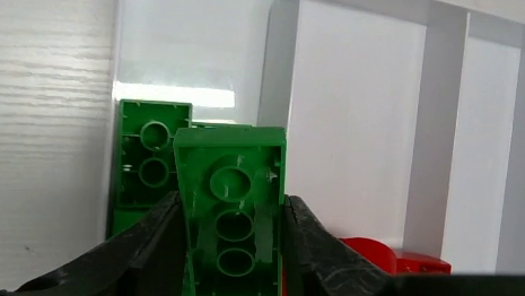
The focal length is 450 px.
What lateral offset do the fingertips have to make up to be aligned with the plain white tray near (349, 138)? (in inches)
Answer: The off-center distance of the plain white tray near (349, 138) from the gripper centerline is 2.4 inches to the right.
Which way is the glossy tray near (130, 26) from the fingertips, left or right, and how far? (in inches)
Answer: The arm's lateral step to align the jaws with the glossy tray near (130, 26) is 2.1 inches to the left.
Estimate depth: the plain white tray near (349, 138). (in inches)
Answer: Seen from the camera, the plain white tray near (349, 138) lies at a depth of 9.9 inches.
